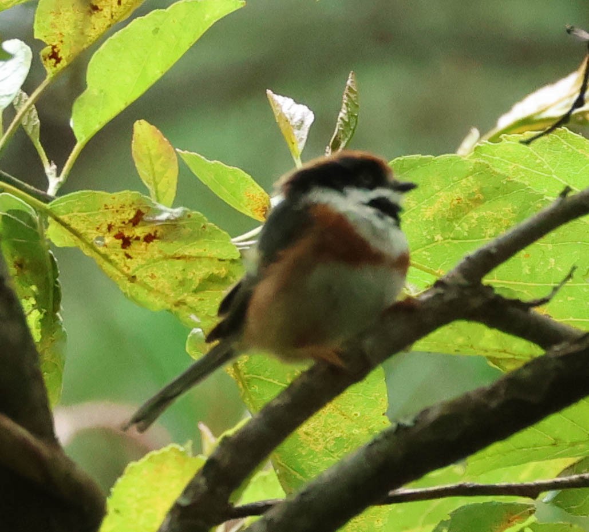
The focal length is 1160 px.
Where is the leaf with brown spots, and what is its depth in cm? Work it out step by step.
Pixel: (151, 251)
Opposite edges: (52, 202), (225, 288)
Span in the image = √((225 - 52)² + (288 - 202)²) = 193 px
True span ≈ 4.4 cm
Depth = focal length × true span / span in the image = 1160 × 4.4 / 193 = 26.4 cm
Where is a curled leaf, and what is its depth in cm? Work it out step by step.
Pixel: (155, 162)
Opposite edges: (141, 120), (170, 206)
Span in the image = √((170 - 141)² + (206 - 120)²) = 91 px
True span ≈ 2.3 cm
Depth = focal length × true span / span in the image = 1160 × 2.3 / 91 = 29.3 cm
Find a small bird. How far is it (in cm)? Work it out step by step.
Pixel: (310, 271)
Opposite edges: (145, 429), (392, 177)
Span in the image = √((392 - 145)² + (429 - 177)²) = 353 px
True span ≈ 8.6 cm
Depth = focal length × true span / span in the image = 1160 × 8.6 / 353 = 28.3 cm
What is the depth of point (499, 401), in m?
0.204
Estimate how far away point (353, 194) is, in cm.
29.9
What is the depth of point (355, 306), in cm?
27.6
